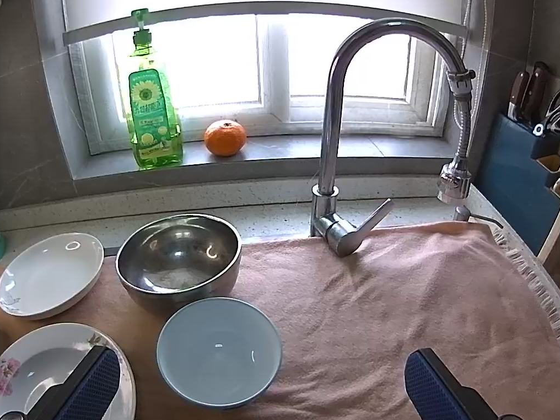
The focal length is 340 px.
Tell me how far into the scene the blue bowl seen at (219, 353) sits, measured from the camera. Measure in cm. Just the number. 32
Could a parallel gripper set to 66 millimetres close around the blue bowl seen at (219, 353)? Nope.
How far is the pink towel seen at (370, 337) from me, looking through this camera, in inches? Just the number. 14
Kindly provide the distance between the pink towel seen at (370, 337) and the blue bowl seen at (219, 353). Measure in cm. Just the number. 17
